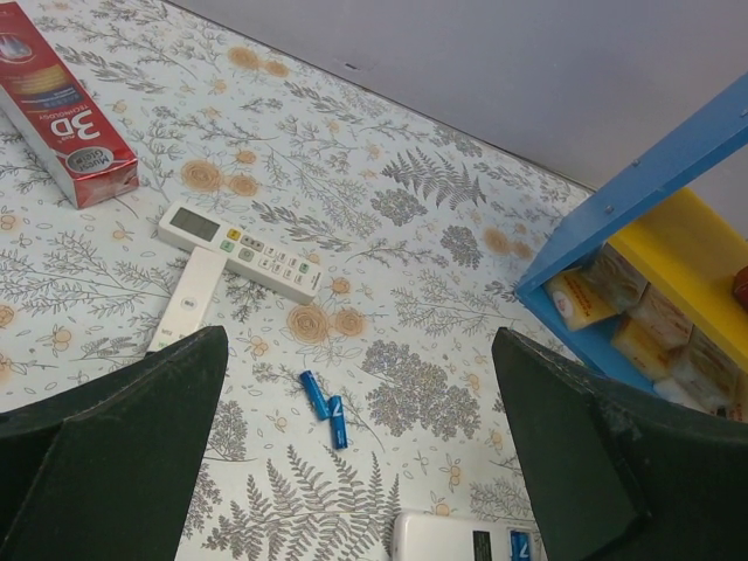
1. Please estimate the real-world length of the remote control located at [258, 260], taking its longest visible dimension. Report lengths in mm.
148 millimeters
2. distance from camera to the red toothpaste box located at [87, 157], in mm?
369 millimeters
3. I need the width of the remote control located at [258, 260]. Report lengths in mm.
37 millimeters
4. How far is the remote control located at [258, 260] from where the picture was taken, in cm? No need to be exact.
41 centimeters
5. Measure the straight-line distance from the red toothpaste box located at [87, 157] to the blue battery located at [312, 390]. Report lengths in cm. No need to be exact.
27 centimeters
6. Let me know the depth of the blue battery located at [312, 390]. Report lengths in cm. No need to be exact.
38 centimeters
